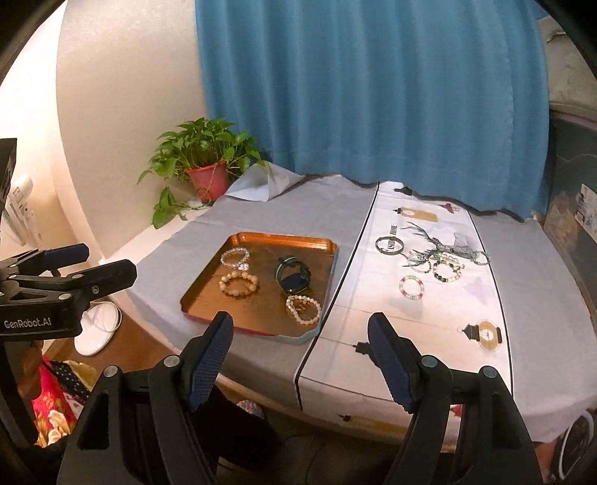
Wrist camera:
The distance between the lens and the blue curtain @ x=366, y=90 is 53.7 centimetres.
The distance from the white runner @ x=373, y=299 to the spot at pixel x=294, y=381 is 18.5 centimetres.
Comparing how far the potted plant @ x=207, y=160 and the white runner @ x=373, y=299 are from the camera, the farther is the potted plant.
The camera is separated from the copper tray @ x=202, y=299 by 39.3 centimetres.
Measured from the camera, the closer of the spot at pixel x=390, y=168 and the spot at pixel x=294, y=381 is the spot at pixel x=294, y=381.
Going straight from the potted plant @ x=207, y=160 to the copper tray @ x=202, y=299 covers 50.4 centimetres.
In terms of distance to the camera, between the black watch @ x=293, y=278 and the spot at pixel x=306, y=218 the larger belongs to the spot at pixel x=306, y=218.
